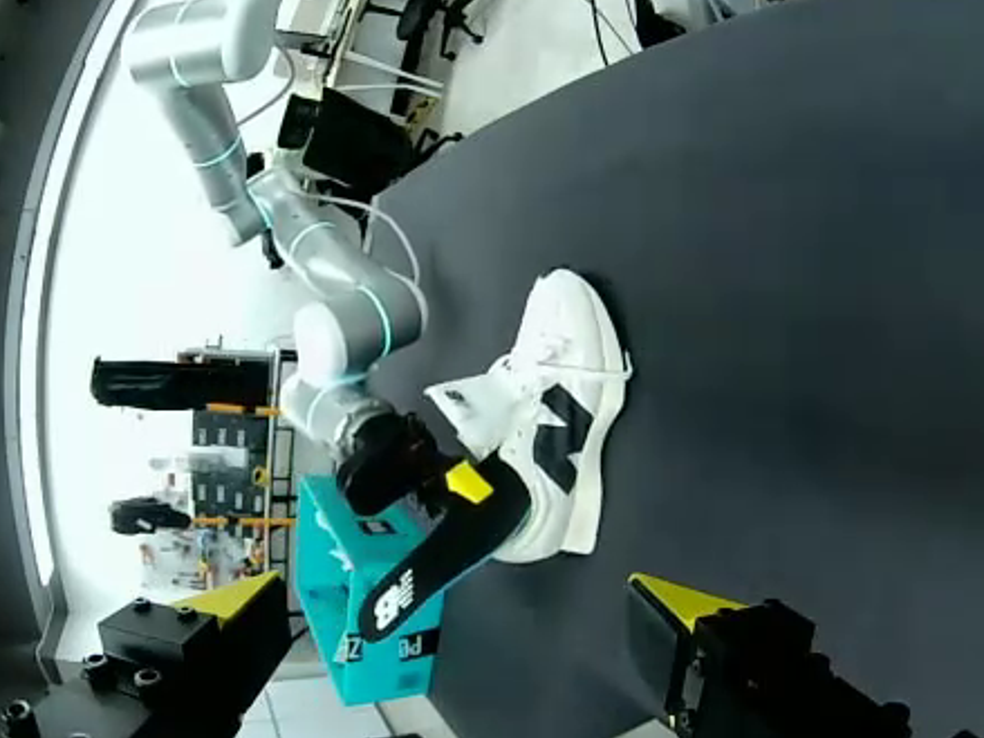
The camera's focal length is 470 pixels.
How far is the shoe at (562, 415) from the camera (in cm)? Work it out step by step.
Real size ≈ 15.7 cm
Edge pixels: (473, 452), (624, 390)
Apparent size = √((624 - 473)² + (452 - 390)²) = 163 px
Distance from the camera = focal length × real size / apparent size = 470 × 15.7 / 163 = 45.3 cm
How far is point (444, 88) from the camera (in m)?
2.677
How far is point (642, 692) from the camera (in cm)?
36.6
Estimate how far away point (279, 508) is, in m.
3.485
